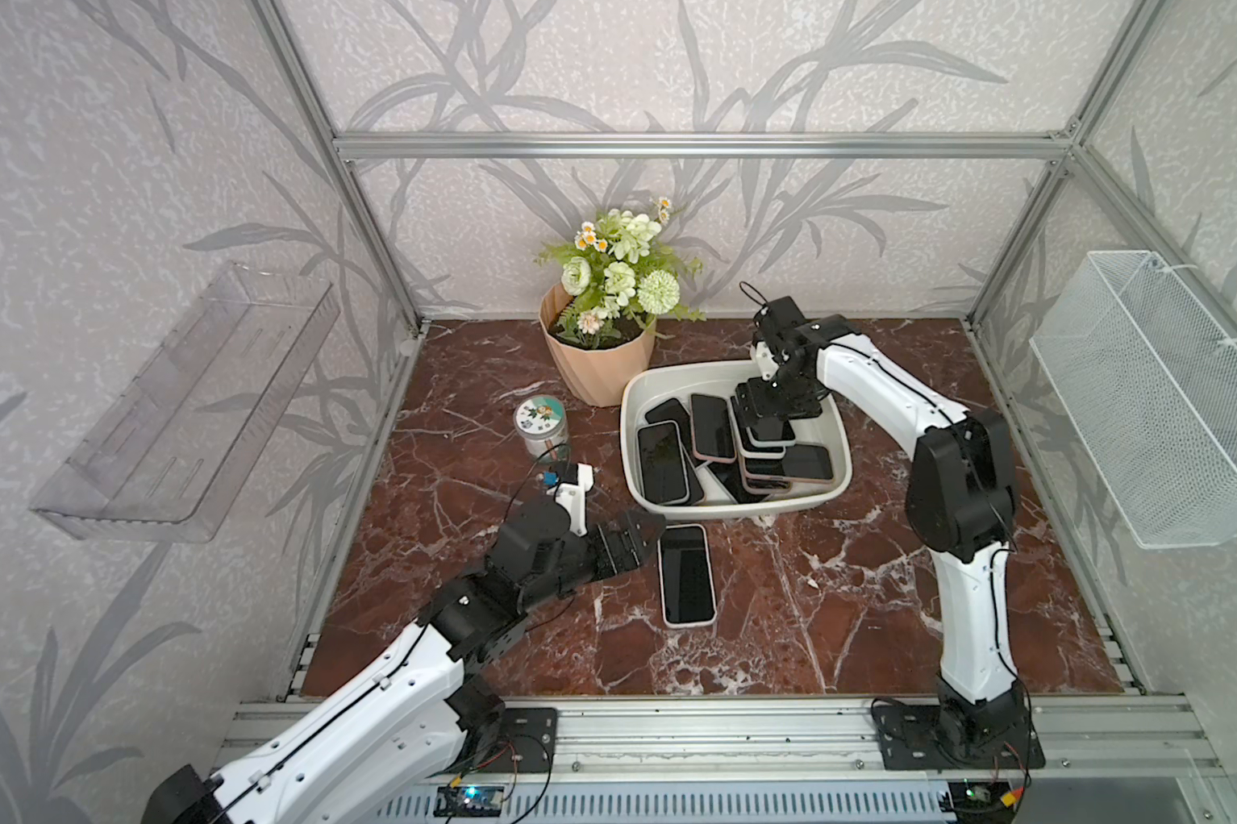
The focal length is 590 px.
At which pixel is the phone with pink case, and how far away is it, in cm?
(694, 605), 84.0 cm
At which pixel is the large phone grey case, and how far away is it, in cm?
(663, 477), 97.4 cm
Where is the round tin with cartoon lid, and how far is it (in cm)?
(541, 421), 96.5 cm
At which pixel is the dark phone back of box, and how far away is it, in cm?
(671, 409), 107.5 cm
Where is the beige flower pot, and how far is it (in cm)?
(590, 377), 99.1 cm
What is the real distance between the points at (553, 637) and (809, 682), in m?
0.36
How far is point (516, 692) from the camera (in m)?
0.79
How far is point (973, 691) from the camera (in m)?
0.64
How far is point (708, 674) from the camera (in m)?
0.80
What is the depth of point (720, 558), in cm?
90.7
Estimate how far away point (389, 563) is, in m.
0.90
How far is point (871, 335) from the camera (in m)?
1.21
